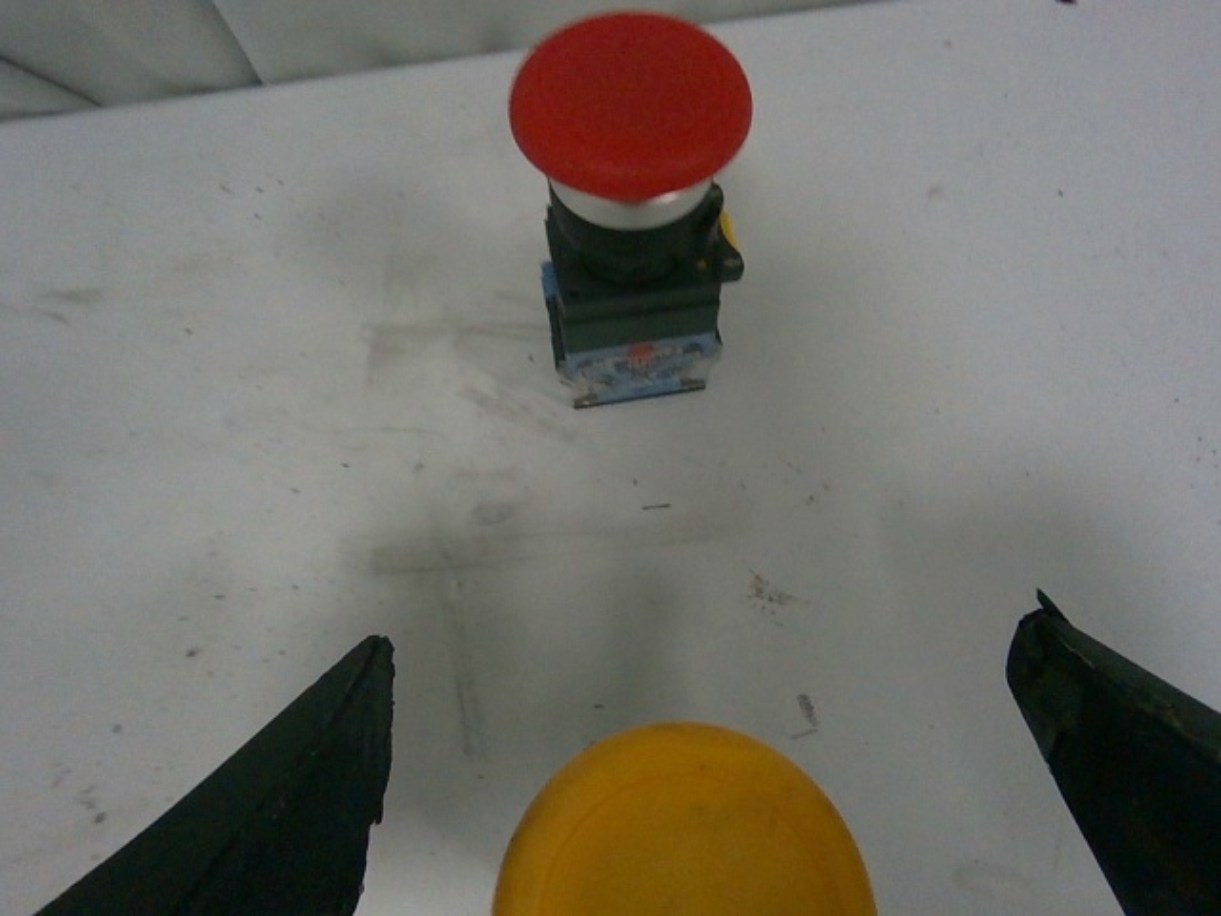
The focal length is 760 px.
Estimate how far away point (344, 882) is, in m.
0.084
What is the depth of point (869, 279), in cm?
19.2
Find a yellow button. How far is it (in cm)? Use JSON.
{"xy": [685, 819], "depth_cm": 7.4}
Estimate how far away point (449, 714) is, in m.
0.152
